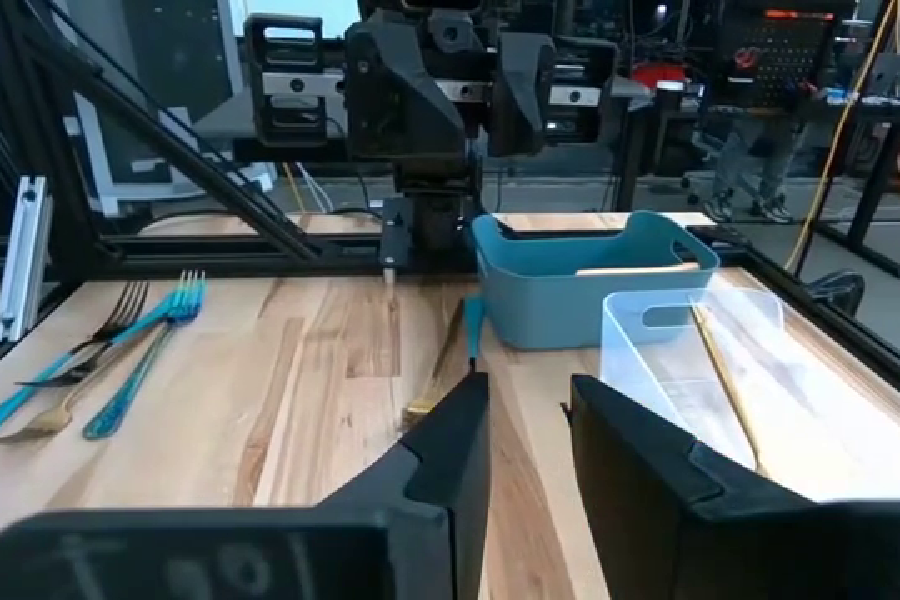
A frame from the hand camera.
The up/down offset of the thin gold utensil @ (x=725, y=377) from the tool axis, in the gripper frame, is 14.1 centimetres down.
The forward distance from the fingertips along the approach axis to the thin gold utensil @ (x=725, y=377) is 26.1 centimetres.
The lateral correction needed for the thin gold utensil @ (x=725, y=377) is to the right.
